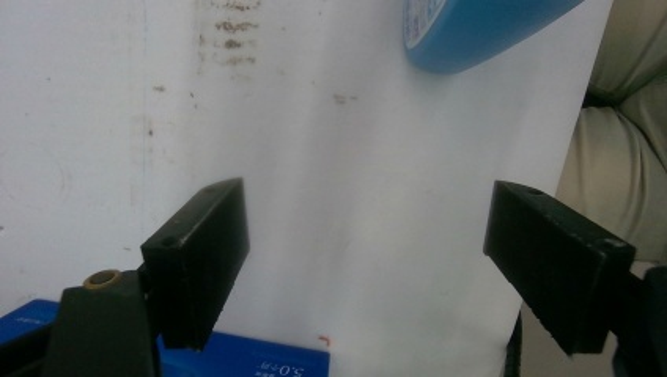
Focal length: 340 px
How far into the scene is the spot at (250, 332), counting from the camera? It's roughly 27.4 centimeters from the lens.
What is the depth value of the spot at (384, 151)? It's roughly 24.0 centimeters from the lens.
So how far is the spot at (200, 80) from the spot at (367, 91)? That's roughly 11.5 centimeters.
is the spot at (386, 255) closer than 40 centimeters to the camera yes
Determine whether the spot at (469, 357) is positioned at a distance of less than 60 centimeters from the camera. yes
Give an estimate of the distance between the spot at (386, 255) and the spot at (351, 124). Best guess: 10.0 centimeters.
What's the distance between the spot at (250, 332) and the spot at (469, 357)? 17.7 centimeters
